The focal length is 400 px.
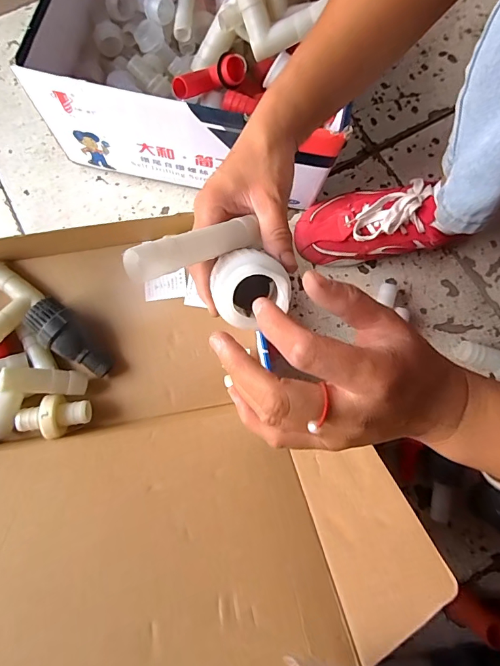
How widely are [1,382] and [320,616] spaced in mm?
368

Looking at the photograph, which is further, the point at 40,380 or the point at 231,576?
the point at 40,380

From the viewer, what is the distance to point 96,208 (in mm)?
531

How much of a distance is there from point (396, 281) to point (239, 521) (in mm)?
375

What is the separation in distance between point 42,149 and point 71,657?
579mm

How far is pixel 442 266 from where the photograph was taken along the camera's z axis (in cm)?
55.7

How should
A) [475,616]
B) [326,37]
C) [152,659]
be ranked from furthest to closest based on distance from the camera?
[475,616], [326,37], [152,659]

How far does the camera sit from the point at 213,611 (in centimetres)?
26.5

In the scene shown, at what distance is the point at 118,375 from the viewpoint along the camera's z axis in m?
0.494

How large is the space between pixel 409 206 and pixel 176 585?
16.82 inches

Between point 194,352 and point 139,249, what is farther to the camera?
point 194,352

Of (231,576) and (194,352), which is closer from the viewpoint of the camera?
(231,576)

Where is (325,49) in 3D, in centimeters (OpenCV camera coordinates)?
(5.5, -20.9, 27.6)

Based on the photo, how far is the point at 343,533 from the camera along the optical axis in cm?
30.5

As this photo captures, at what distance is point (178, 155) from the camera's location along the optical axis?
45.5 centimetres

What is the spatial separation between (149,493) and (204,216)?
235 mm

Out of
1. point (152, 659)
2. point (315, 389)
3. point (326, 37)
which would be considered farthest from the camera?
point (326, 37)

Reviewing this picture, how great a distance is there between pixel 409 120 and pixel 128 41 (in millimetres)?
417

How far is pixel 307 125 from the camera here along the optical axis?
0.980 feet

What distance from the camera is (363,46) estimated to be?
0.941ft

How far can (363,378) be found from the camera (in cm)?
20.1

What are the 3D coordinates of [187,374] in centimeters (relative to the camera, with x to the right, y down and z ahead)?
(-7.9, 4.8, 49.7)

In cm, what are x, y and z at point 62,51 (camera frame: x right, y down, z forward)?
(-22.1, -33.3, 42.3)
